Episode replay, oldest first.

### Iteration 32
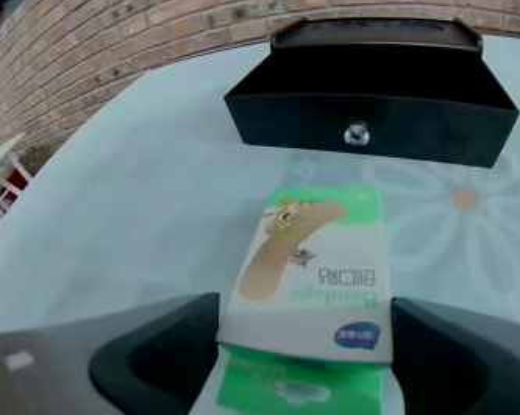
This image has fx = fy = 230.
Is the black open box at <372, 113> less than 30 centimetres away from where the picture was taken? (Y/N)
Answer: Y
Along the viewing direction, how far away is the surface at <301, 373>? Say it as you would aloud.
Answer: eight centimetres
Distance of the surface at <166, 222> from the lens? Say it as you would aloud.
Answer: twenty centimetres
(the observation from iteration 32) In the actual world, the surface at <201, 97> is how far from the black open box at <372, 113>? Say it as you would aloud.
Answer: thirty centimetres
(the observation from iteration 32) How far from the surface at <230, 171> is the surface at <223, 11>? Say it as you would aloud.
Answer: sixty centimetres

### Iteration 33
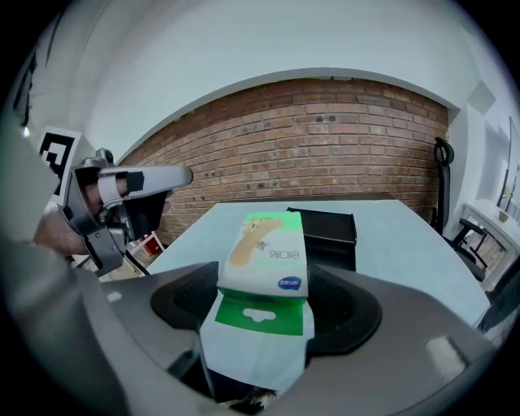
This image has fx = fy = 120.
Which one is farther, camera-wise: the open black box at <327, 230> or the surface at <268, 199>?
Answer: the surface at <268, 199>
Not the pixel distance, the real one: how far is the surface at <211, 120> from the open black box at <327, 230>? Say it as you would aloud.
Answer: eighty-seven centimetres
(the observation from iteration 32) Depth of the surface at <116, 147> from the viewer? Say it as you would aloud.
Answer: thirty-three centimetres
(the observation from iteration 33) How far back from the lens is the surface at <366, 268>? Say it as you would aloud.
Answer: twenty-six centimetres
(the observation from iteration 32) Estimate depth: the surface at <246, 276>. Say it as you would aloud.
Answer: ten centimetres
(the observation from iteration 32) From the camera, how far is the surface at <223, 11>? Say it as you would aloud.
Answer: fifty-three centimetres
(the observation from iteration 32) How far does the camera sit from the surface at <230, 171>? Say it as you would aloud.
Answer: twenty-two centimetres
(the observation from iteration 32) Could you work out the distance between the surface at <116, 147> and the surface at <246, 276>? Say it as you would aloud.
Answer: thirty-four centimetres
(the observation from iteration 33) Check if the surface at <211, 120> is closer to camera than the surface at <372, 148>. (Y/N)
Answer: N
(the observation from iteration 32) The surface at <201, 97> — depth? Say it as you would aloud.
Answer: thirty-seven centimetres
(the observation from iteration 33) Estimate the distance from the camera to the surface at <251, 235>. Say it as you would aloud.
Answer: eleven centimetres
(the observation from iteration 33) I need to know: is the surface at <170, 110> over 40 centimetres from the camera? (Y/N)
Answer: Y
